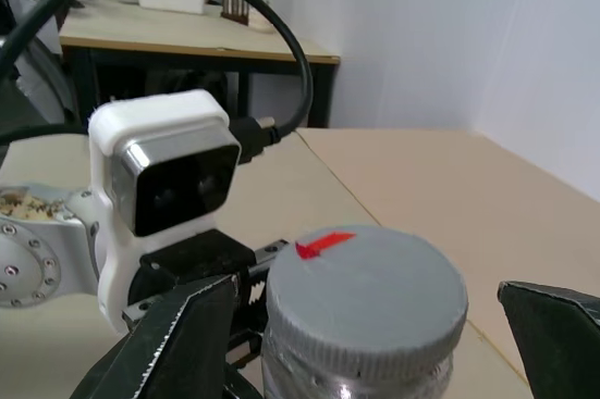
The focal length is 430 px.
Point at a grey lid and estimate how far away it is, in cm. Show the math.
Pixel: (372, 309)
Endpoints: (268, 303), (467, 303)
Apparent span = 467 - 268 = 199 px
Physical span ≈ 4.6 cm
Depth = focal length × physical span / apparent span = 430 × 4.6 / 199 = 9.9 cm
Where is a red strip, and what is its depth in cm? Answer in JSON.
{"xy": [310, 250], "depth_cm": 10.8}
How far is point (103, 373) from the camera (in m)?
0.061
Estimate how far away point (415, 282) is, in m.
0.102
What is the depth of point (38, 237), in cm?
20.5
